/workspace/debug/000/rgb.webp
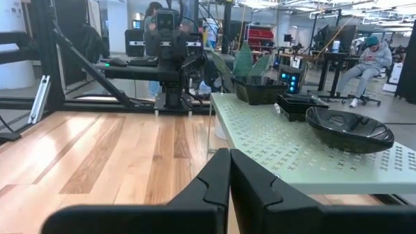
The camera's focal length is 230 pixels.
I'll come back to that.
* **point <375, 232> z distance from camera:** 3.6 cm.
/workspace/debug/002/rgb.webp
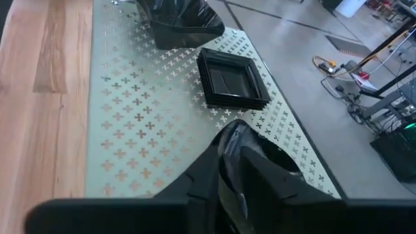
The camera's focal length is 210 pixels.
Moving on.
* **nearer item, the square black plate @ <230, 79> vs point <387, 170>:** The square black plate @ <230, 79>.
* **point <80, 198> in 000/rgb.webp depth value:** 34.8 cm.
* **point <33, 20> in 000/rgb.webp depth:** 62.7 cm.
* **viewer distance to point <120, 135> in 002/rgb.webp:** 15.7 cm.
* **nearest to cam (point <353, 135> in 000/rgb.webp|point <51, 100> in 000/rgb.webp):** Point <353, 135> in 000/rgb.webp.
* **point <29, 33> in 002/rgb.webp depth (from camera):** 35.0 cm.
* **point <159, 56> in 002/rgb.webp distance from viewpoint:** 22.8 cm.
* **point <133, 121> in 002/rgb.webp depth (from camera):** 16.9 cm.
